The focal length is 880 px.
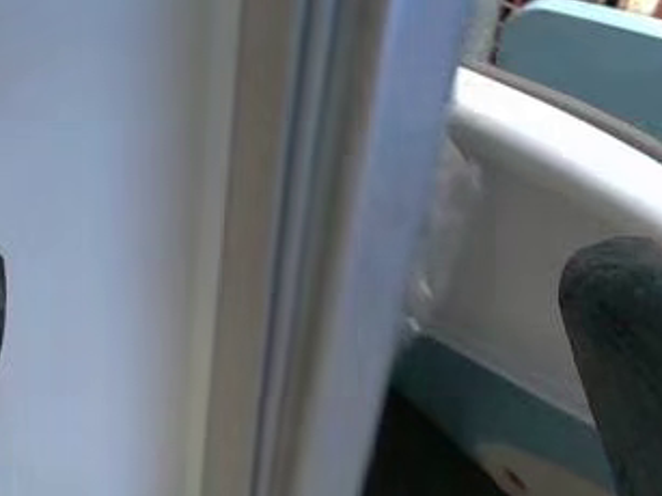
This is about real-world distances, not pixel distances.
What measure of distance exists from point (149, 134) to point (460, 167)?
5.86 inches

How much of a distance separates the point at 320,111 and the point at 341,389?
0.076m

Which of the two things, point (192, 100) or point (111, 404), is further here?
point (111, 404)

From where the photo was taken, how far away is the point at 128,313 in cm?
21.4

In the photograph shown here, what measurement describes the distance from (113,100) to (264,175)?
0.115 feet

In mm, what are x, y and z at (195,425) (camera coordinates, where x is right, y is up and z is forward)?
(-37, -48, 237)

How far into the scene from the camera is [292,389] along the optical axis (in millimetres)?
213

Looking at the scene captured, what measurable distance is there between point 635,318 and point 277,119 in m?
0.096

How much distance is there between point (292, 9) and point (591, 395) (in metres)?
0.088

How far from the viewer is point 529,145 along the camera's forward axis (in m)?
0.278

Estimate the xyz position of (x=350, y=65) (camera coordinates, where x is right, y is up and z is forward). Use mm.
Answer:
(3, 33, 161)

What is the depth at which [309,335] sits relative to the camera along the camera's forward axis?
7.96 inches

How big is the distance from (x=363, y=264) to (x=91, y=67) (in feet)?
0.231

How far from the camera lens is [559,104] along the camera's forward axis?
28.0 cm

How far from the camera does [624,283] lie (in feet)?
0.305

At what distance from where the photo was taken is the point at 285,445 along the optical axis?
0.224m

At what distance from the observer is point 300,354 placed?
20.6cm

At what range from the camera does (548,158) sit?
0.276 meters

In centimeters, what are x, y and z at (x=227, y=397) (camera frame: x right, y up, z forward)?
(-2.7, -3.8, 22.3)
